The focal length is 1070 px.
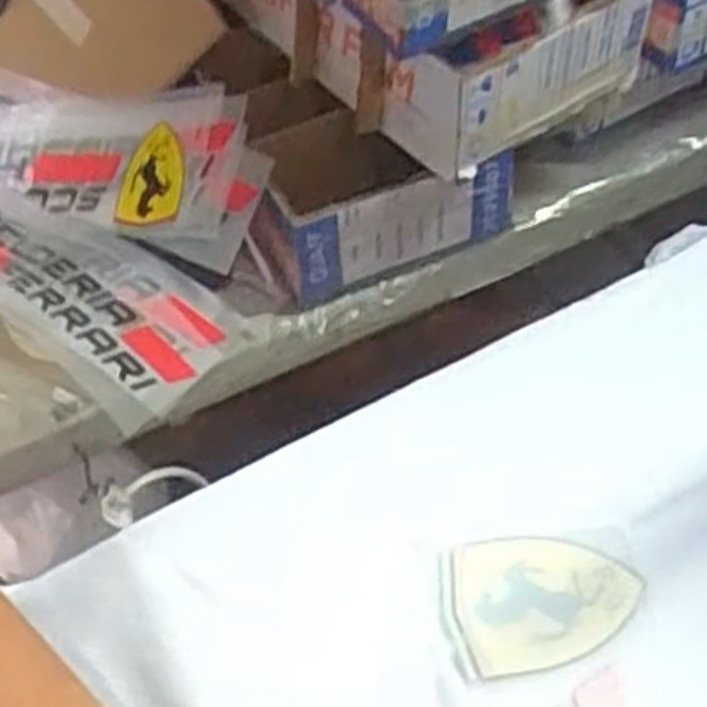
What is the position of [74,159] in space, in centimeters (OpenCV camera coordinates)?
(-20.3, -14.0, 78.1)

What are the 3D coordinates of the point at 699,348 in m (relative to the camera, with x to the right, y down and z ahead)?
(0.171, -0.002, 0.531)

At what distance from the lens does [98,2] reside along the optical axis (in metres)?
0.855

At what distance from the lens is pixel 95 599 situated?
0.442m

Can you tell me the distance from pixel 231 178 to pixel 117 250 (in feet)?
0.325

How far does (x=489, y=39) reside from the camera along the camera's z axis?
65.1cm

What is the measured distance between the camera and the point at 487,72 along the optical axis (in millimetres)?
613

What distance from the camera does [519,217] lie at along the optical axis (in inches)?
30.30

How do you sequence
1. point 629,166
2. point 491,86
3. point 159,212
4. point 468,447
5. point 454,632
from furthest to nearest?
1. point 629,166
2. point 159,212
3. point 491,86
4. point 468,447
5. point 454,632

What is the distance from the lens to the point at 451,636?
0.413m

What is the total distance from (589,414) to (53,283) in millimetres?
384

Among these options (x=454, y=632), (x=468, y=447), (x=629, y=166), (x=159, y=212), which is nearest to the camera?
(x=454, y=632)

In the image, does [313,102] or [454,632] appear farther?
[313,102]

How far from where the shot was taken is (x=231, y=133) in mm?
712

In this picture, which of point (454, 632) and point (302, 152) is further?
point (302, 152)

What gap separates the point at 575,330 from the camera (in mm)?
526

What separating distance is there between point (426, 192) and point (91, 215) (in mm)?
251

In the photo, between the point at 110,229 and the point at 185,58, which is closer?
the point at 110,229

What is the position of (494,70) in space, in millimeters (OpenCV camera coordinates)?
(80, -160, 617)

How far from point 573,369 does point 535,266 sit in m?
0.285

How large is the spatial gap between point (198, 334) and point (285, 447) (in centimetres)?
25.4

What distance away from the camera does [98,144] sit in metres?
0.771

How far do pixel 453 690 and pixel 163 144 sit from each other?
46.0cm
